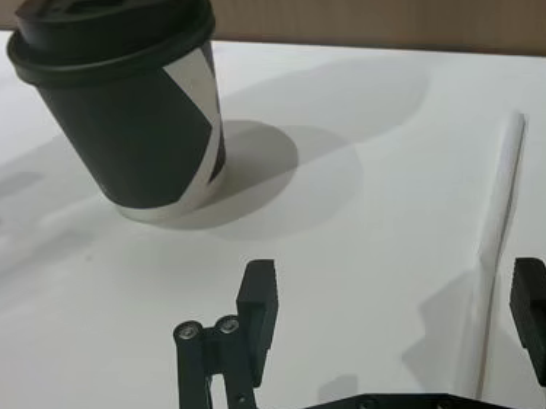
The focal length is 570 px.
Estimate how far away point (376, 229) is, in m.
0.277
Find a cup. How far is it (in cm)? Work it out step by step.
Position in the image: (128, 96)
Endpoints: (42, 99), (216, 85)
Size in the image = sqrt((216 - 42)**2 + (99 - 85)**2) = 175 px
Physical size ~ 7.3 cm
Distance from the camera = focal length * physical size / size in the image = 570 * 7.3 / 175 = 23.8 cm
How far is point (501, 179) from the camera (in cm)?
29.9
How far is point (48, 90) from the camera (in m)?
0.235
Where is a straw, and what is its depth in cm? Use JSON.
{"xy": [500, 187], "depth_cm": 29.5}
